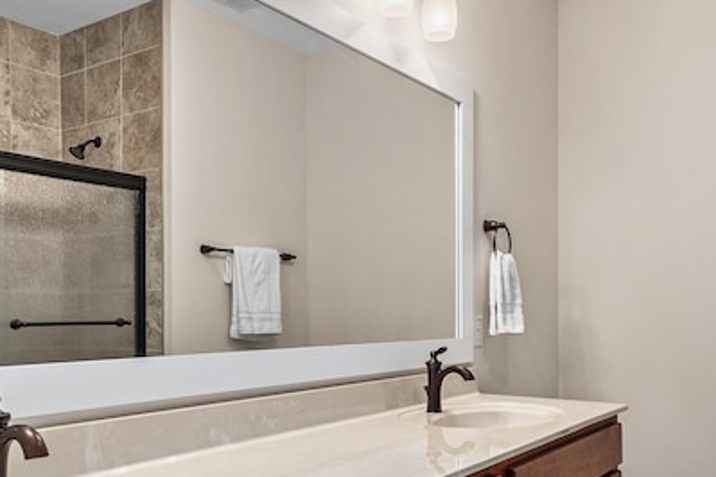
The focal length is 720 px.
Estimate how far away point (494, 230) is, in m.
2.621
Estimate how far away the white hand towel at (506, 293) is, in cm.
253.9
